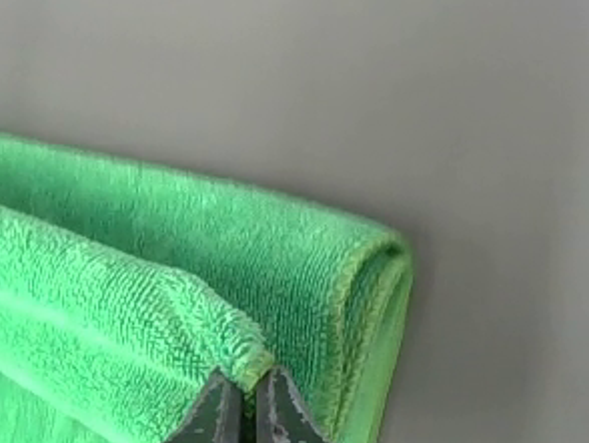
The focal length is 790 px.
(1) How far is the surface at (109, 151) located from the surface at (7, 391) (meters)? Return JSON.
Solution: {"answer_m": 0.07}
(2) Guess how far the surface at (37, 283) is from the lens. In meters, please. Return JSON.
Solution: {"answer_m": 0.16}
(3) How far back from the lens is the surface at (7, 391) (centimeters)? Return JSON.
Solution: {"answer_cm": 21}
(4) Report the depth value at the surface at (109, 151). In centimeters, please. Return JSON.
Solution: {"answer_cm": 23}
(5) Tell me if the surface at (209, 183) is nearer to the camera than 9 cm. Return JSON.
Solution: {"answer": false}
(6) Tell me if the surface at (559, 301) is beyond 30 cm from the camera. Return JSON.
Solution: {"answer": false}
